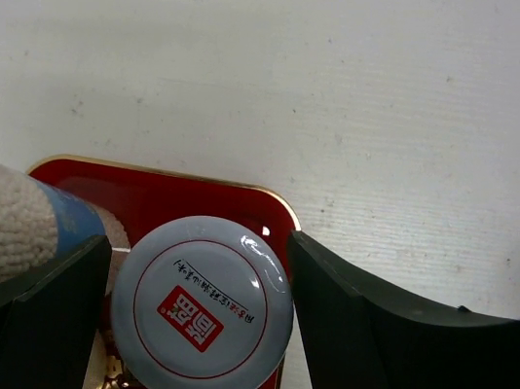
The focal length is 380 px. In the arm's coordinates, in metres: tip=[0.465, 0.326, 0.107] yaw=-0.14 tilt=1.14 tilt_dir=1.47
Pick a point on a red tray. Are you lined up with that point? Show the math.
Red tray: pixel (146, 197)
Spot straight below the gripper: (197, 241)
Gap right in the picture ≈ -0.041 m
Gap up in the picture ≈ 0.038 m
Picture right, in the arm's axes = (cos(yaw), sin(yaw)) = (cos(-0.14), sin(-0.14)) = (0.990, -0.140)
Picture up, in the arm's axes = (-sin(yaw), cos(yaw)) = (0.140, 0.990)
Move = gap right · picture right + gap up · picture up = -0.041 · (0.990, -0.140) + 0.038 · (0.140, 0.990) = (-0.035, 0.043) m
Target = tip + move = (0.465, 0.326) + (-0.035, 0.043) = (0.430, 0.369) m
Length of the move = √((-0.035)² + 0.043²) = 0.055 m
Lined up (within 0.02 m)? 0.055 ≥ 0.02, so no
